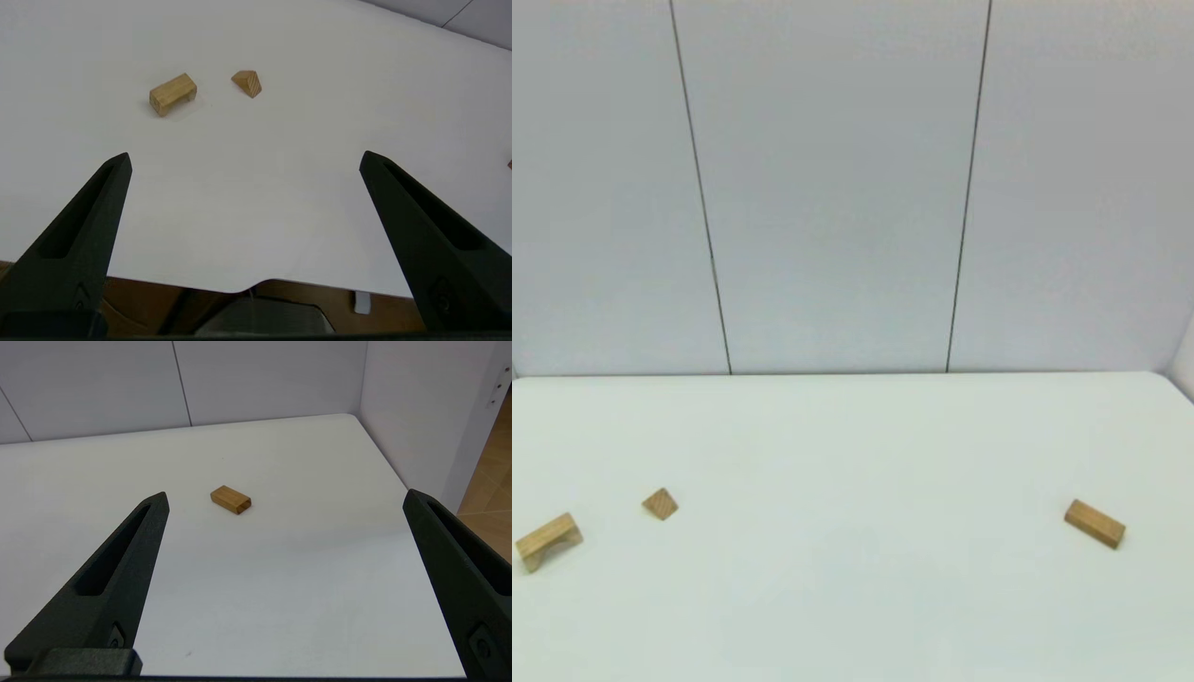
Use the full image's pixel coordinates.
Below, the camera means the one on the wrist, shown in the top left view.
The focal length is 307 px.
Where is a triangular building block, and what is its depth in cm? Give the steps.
Pixel: (247, 82)
Opposite edges: (239, 71), (260, 91)
Span in pixels = sqrt((260 - 239)**2 + (91 - 71)**2) = 29 px
True span ~ 4.5 cm
Distance from the camera = focal length * true span / span in pixels = 307 * 4.5 / 29 = 47.6 cm
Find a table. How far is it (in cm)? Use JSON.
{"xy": [223, 198], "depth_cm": 40.8}
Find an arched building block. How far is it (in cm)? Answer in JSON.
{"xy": [172, 93], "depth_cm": 40.8}
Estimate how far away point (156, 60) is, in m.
0.455
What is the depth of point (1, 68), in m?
0.395
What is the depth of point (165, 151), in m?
0.410
